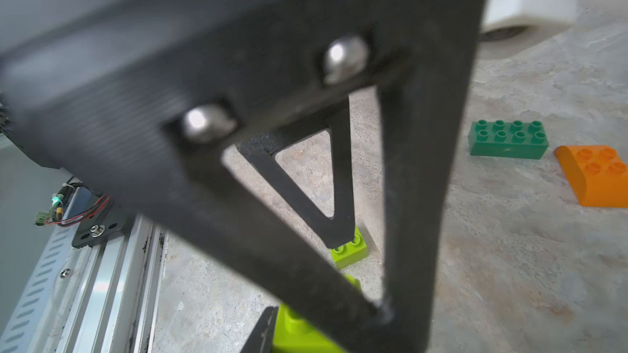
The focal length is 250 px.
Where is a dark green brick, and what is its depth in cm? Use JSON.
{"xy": [508, 139], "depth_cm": 25.5}
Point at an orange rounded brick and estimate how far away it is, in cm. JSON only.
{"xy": [595, 175], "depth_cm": 21.0}
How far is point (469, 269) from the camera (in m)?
0.20
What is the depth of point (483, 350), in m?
0.17
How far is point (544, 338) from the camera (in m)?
0.17
